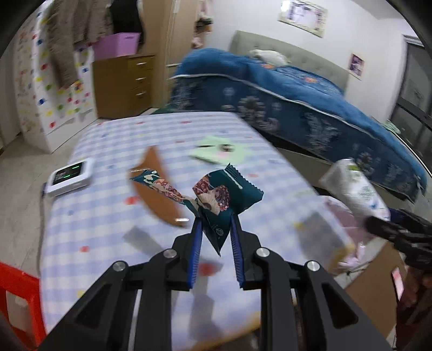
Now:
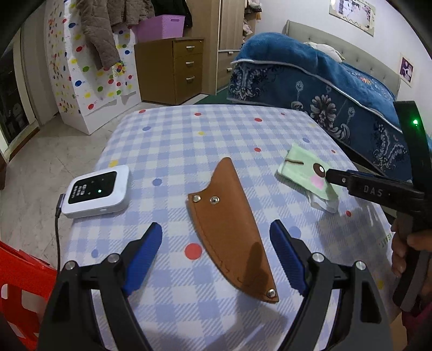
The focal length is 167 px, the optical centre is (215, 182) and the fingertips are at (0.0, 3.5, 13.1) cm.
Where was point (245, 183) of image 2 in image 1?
[167, 161]
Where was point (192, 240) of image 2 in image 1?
[130, 195]
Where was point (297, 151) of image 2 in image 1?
[211, 139]
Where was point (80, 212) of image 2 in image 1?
[60, 189]
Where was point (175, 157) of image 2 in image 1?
[123, 151]
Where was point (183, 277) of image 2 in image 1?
[125, 215]
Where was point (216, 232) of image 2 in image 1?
[144, 187]
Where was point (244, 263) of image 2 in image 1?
[161, 203]
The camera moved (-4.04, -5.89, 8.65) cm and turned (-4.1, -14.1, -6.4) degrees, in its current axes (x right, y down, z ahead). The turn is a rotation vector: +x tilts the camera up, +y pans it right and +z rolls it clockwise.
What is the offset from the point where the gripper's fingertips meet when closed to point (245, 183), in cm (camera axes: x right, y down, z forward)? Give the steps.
Same point in image 1: (167, 161)
Lens distortion: small
With the camera's turn undone = (167, 161) rotated by (4.1, 14.1, 6.4) degrees = (212, 147)
Shift in y = 147 − 183 = -36 px
Pixels from centre = 147 − 182 = -35 px
Depth = (focal length × move down − pixels from centre × move ahead) / shift = (167 × (-5.89) − (-35) × 8.65) / (-36) = (-983.63 − (-302.75)) / (-36) = -680.88 / (-36) = 18.9 cm
Right of the camera = (x − centre x) × depth / focal length = (245 − 215) × 18.9 / 167 = 3.4 cm
Down from the camera = (y − centre y) × depth / focal length = (183 − 182) × 18.9 / 167 = 0.1 cm
Offset = (right, down, depth) − fingertips = (3.4, 0.1, 18.9) − (0.0, 3.5, 13.1) = (3.4, -3.4, 5.8) cm
Between the fingers? no
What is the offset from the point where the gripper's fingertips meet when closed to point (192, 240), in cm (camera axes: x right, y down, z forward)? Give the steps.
Same point in image 1: (130, 195)
Lens distortion: small
With the camera's turn undone = (130, 195) rotated by (4.1, 14.1, 6.4) degrees = (177, 176)
Shift in y = 176 − 240 = -64 px
Pixels from centre = 176 − 182 = -6 px
Depth = (focal length × move down − pixels from centre × move ahead) / shift = (167 × (-5.89) − (-6) × 8.65) / (-64) = (-983.63 − (-51.9)) / (-64) = -931.73 / (-64) = 14.6 cm
Right of the camera ≈ -2.2 cm
Down from the camera ≈ 5.4 cm
Offset = (right, down, depth) − fingertips = (-2.2, 5.4, 14.6) − (0.0, 3.5, 13.1) = (-2.2, 1.9, 1.5) cm
Between the fingers? no
